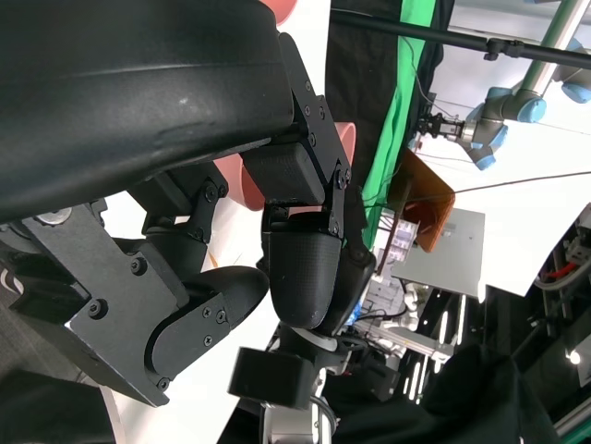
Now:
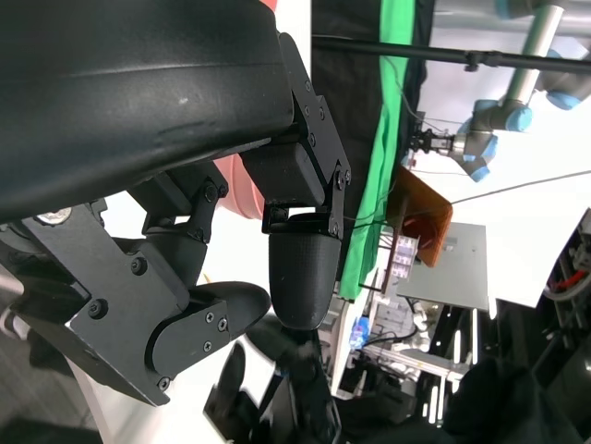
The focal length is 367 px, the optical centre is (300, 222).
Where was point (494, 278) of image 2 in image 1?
[488, 266]
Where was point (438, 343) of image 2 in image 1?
[425, 322]
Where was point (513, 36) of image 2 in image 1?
[536, 21]
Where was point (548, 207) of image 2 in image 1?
[548, 200]
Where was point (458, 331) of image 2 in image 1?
[446, 312]
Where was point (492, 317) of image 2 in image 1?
[480, 301]
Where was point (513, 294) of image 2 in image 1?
[503, 283]
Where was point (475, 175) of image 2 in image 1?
[480, 163]
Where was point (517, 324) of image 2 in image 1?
[504, 309]
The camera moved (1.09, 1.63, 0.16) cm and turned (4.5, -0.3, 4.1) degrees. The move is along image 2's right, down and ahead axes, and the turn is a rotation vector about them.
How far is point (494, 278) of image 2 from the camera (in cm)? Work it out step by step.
Match in image 1: (488, 266)
Lens distortion: small
Without the rotation = (488, 266) rotated by (-4.5, 0.3, -4.1) degrees = (496, 282)
Disparity in y = 282 − 278 = 4 px, too small to triangulate
Depth by eye ≈ 249.5 cm
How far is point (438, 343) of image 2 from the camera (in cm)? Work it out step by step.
Match in image 1: (425, 322)
Lens distortion: small
Without the rotation = (425, 322) rotated by (-4.5, 0.3, -4.1) degrees = (438, 344)
Disparity in y = 344 − 343 = 1 px, too small to triangulate
Depth by eye ≈ 510.1 cm
